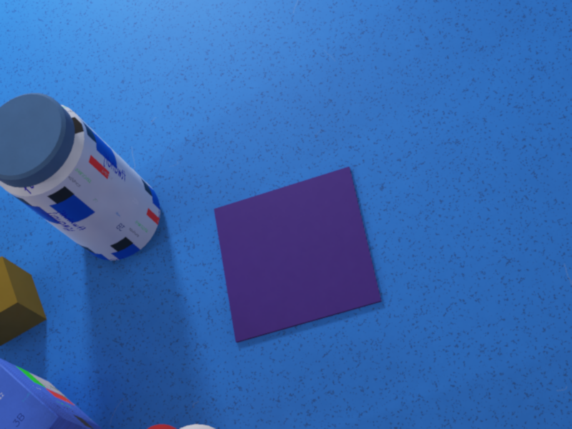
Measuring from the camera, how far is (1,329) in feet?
2.307

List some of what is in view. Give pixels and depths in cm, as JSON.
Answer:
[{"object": "tile", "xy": [295, 255], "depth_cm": 67.4}]

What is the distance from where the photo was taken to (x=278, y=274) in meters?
0.673

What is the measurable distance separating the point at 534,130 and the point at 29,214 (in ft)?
1.213

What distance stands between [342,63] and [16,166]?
0.816 ft

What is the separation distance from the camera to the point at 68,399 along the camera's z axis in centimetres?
68.4

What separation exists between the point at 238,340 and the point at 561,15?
307 millimetres

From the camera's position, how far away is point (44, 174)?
60.1 cm

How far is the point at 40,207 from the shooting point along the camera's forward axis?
2.068 feet

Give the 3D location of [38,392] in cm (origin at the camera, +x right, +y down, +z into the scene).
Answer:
(-15.3, 10.9, 62.6)

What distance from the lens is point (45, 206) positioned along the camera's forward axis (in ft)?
2.062

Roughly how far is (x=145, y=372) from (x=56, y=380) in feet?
0.217

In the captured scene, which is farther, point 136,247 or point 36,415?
point 136,247

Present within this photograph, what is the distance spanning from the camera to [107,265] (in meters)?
0.719

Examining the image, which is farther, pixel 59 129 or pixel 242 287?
pixel 242 287

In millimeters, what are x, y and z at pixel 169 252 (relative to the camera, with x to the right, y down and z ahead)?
(-81, 27, 707)

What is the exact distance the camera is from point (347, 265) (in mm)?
660

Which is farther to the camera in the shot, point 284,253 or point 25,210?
point 25,210
